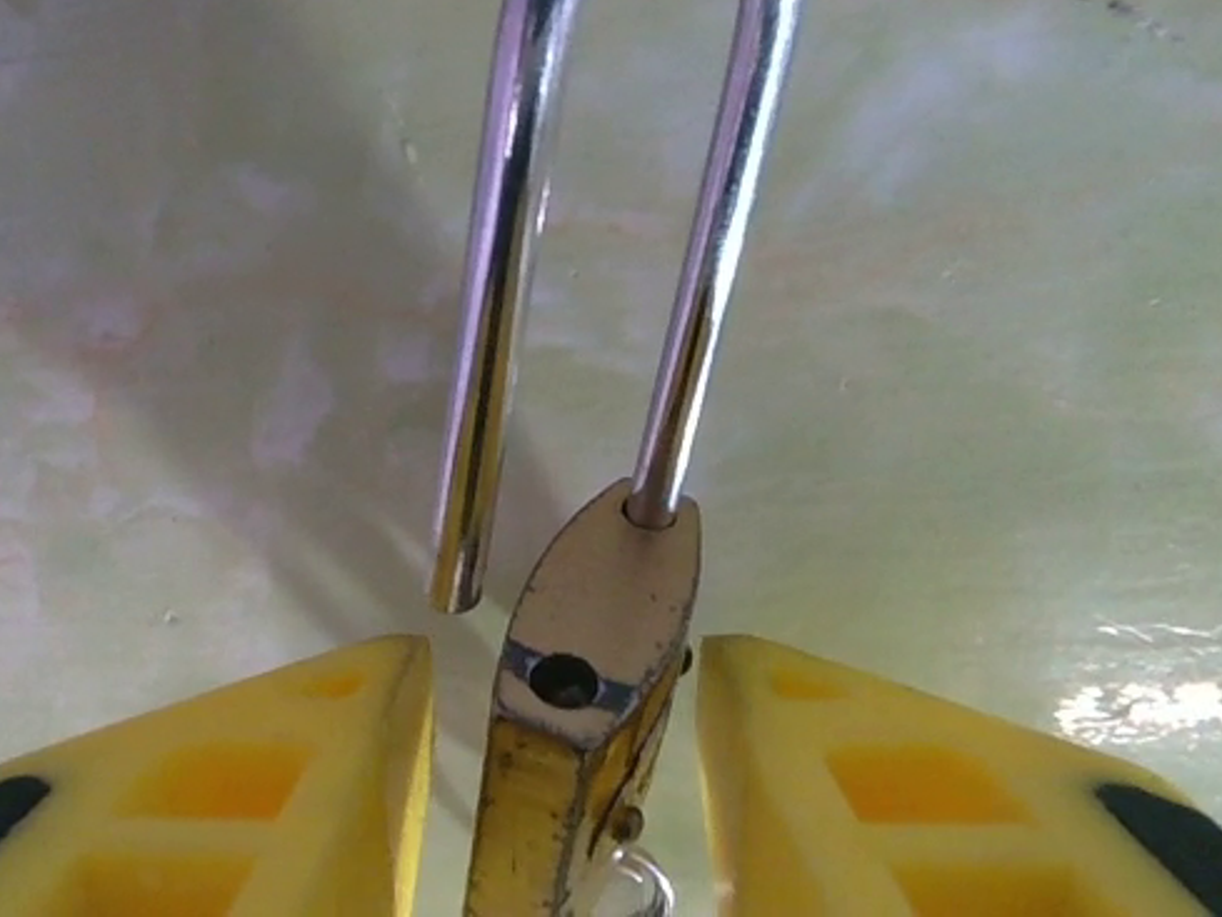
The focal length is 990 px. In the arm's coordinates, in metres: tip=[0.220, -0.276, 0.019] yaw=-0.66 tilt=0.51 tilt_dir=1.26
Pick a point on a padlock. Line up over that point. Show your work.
Padlock: at (593, 708)
Spot straight below the gripper: (563, 623)
Error right in the image ~ 0.006 m
Error up in the image ~ 0.004 m
Image right, in the arm's axes = (cos(yaw), sin(yaw)) = (cos(-0.66), sin(-0.66)) = (0.790, -0.613)
Image up, in the arm's axes = (-sin(yaw), cos(yaw)) = (0.613, 0.790)
Move = error right * image right + error up * image up = 0.006 * (0.790, -0.613) + 0.004 * (0.613, 0.790) = (0.007, -0.001) m
Target = tip + move = (0.220, -0.276) + (0.007, -0.001) = (0.227, -0.277) m
Distance to move = sqrt(0.007**2 + (-0.001)**2) = 0.007 m
Lined up already (within 0.02 m)? 0.007 < 0.02, so yes
